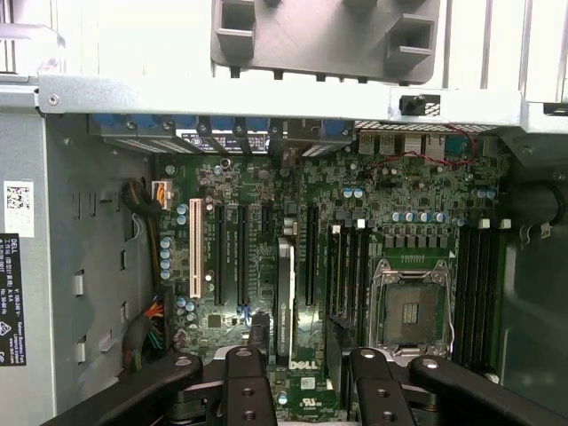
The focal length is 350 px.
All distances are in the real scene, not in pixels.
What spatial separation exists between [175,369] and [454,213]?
11.82 inches

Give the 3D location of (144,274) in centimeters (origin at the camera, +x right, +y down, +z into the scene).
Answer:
(-11.7, 4.9, 29.4)

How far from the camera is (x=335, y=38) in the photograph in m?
0.320

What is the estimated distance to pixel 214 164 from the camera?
0.308 meters

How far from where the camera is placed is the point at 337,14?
31.8 centimetres

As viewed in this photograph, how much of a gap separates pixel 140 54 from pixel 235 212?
16.8 centimetres

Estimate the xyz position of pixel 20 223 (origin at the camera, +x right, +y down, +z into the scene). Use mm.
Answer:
(-122, 3, 161)

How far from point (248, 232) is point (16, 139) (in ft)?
0.609

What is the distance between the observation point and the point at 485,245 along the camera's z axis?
0.325 meters

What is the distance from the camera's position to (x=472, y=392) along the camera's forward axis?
0.086 m

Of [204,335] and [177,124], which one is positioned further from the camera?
[204,335]

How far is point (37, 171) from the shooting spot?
0.524 feet

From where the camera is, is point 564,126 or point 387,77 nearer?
point 564,126

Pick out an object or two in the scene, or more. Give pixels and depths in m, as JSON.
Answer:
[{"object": "motherboard", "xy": [267, 204], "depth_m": 0.313}, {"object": "gpu", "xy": [284, 294], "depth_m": 0.245}]

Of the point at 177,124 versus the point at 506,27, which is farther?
the point at 506,27

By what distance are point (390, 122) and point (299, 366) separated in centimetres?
24.6

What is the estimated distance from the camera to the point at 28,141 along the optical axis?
15.8cm

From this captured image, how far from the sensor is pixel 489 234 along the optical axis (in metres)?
0.323
